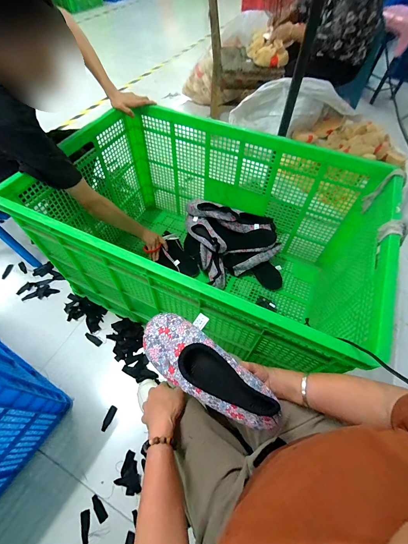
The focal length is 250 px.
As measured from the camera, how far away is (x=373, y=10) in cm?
162.0

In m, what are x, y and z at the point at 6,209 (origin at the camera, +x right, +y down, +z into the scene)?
(-0.560, -0.177, 0.697)

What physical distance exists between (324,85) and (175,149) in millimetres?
1359

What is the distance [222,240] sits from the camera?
113.2 centimetres

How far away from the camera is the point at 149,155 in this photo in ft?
3.95

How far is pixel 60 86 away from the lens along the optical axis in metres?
0.74

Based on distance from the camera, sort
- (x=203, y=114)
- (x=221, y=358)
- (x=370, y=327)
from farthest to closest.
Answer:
(x=203, y=114) → (x=370, y=327) → (x=221, y=358)

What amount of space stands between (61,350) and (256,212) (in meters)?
1.02

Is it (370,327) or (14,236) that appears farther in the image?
(14,236)

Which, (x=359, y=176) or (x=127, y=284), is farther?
(x=359, y=176)

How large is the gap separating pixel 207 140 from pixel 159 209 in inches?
20.70

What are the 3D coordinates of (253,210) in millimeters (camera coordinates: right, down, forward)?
(231, -286, 1175)

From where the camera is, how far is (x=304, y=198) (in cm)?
101.5

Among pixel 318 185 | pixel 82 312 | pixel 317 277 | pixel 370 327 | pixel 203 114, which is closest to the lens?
pixel 370 327

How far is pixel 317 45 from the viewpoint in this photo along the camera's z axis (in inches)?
63.98

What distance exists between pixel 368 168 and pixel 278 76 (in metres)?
1.22

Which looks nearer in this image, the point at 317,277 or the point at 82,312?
the point at 82,312

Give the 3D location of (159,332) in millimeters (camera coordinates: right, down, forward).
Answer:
(-78, 107, 439)

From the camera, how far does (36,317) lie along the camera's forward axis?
1.05 metres

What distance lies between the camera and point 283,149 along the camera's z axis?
3.013 feet

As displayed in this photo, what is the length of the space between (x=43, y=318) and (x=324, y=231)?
1255 mm

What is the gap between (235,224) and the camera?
3.768 ft

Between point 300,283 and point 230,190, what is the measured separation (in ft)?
1.77
